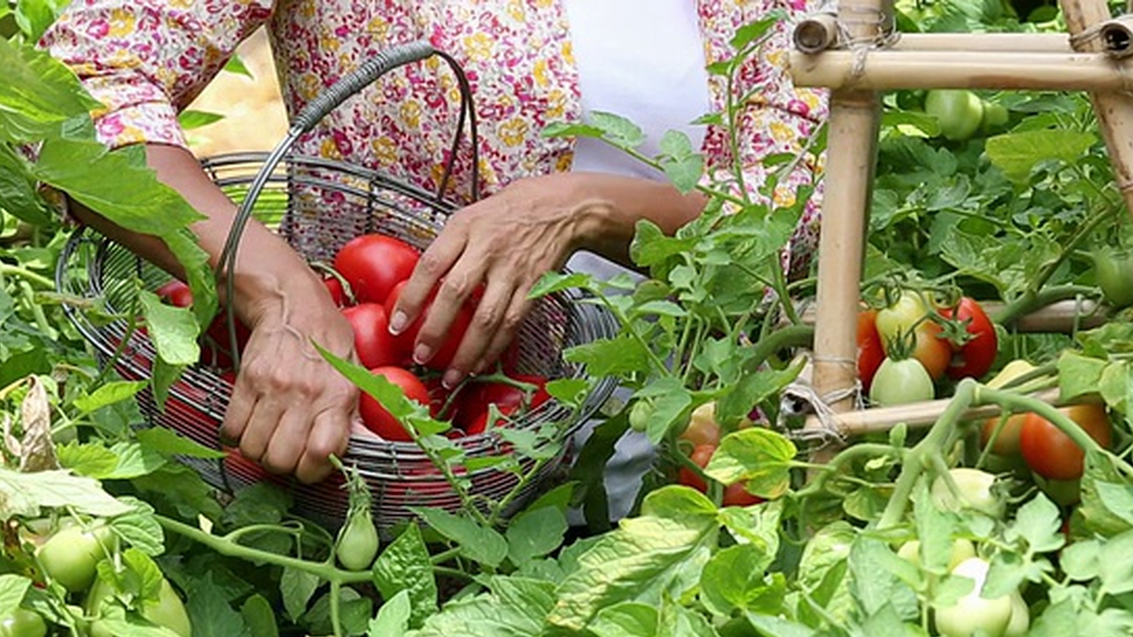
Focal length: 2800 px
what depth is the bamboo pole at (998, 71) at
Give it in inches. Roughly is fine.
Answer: Close to 67 in.
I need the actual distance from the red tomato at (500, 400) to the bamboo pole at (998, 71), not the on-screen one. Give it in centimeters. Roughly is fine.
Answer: Around 56 cm, point to point.
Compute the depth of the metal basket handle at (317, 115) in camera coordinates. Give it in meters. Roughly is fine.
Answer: About 2.03 m.
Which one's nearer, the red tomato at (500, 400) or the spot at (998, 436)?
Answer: The closer one is the spot at (998, 436).
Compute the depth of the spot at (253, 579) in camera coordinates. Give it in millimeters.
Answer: That's 1978 mm.
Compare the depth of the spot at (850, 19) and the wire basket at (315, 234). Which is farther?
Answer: That's the wire basket at (315, 234).
